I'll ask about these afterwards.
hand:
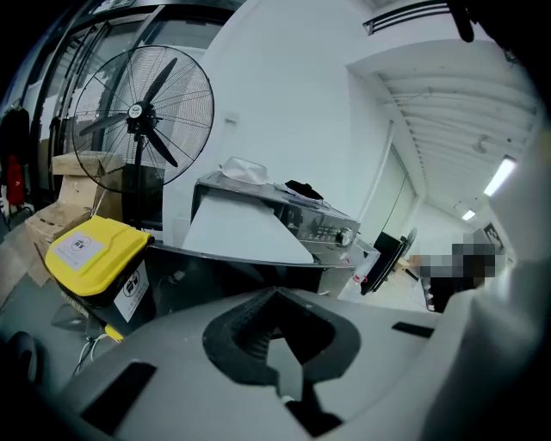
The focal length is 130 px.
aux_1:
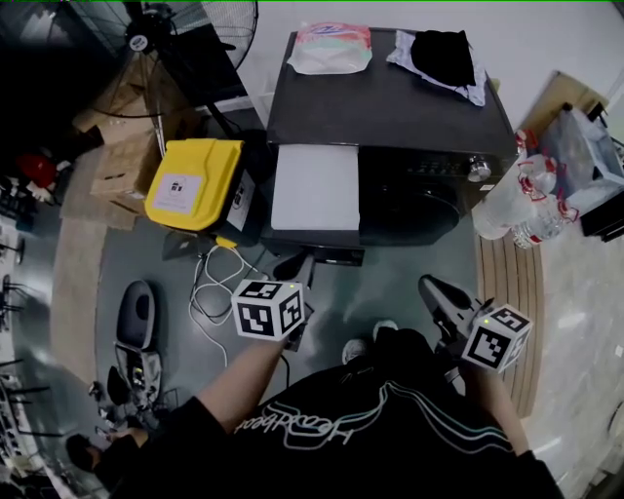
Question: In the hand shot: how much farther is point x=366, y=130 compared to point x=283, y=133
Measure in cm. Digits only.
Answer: 27.3

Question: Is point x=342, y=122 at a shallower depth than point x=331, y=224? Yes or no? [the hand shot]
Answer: No

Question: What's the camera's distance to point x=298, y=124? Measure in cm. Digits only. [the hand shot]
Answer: 93.5

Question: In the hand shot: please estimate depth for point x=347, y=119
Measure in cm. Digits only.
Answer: 105.8

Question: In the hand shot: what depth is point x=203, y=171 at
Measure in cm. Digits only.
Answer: 83.7

